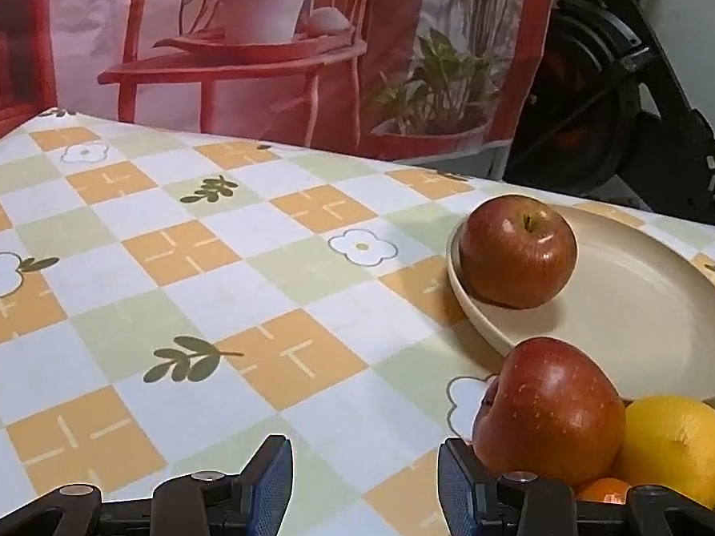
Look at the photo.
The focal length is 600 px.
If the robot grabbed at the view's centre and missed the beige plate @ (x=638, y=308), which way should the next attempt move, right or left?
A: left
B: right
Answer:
B
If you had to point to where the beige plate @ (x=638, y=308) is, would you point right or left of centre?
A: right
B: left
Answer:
A
